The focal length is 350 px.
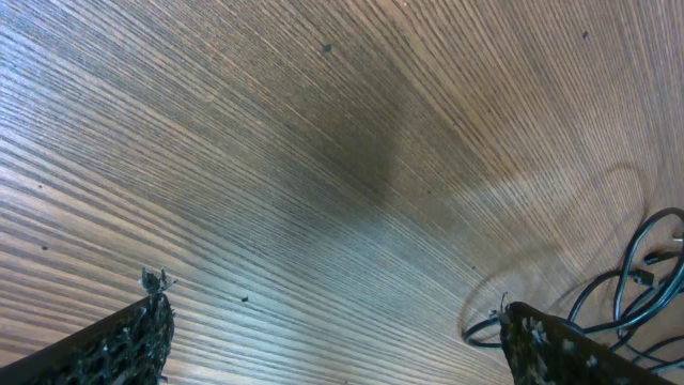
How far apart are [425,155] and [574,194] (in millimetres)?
144

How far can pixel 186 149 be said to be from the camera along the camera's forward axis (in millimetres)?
149

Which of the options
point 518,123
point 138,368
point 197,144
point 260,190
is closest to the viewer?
point 138,368

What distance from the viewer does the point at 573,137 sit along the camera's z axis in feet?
0.732

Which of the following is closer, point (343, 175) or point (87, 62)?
point (87, 62)

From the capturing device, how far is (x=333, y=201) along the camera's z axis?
7.46 inches

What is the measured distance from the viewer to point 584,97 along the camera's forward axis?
0.207 meters

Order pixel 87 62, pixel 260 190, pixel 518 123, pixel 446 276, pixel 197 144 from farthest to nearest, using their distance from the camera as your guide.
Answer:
1. pixel 446 276
2. pixel 518 123
3. pixel 260 190
4. pixel 197 144
5. pixel 87 62

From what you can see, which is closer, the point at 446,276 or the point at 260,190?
the point at 260,190

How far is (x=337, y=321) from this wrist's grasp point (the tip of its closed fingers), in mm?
164

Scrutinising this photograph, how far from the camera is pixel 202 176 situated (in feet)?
0.520

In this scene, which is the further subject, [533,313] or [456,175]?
[456,175]

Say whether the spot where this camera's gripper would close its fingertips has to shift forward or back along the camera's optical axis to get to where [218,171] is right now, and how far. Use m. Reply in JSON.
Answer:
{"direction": "forward", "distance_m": 0.064}

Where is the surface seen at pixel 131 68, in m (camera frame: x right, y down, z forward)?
(-0.078, -0.046, 0.127)

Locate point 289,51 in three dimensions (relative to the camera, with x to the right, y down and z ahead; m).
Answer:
(-0.022, -0.058, 0.141)

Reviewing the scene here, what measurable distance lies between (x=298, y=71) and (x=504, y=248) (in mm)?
209

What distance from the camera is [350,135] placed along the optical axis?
17.0 cm

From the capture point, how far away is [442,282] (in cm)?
26.5

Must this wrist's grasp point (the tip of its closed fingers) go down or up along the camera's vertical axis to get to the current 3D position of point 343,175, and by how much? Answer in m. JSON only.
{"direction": "up", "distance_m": 0.043}

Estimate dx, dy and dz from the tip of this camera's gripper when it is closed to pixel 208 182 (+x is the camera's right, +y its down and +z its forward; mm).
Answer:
(-61, -39, 65)

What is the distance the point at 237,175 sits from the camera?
16.4 centimetres

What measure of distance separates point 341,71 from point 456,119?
7.2cm

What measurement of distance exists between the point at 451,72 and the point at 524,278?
213 millimetres

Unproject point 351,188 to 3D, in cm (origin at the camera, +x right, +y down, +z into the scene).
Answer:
(0.5, -0.3, 18.8)

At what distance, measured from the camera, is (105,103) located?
0.130 m

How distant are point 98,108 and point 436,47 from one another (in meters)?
0.144

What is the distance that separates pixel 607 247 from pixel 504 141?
203 millimetres
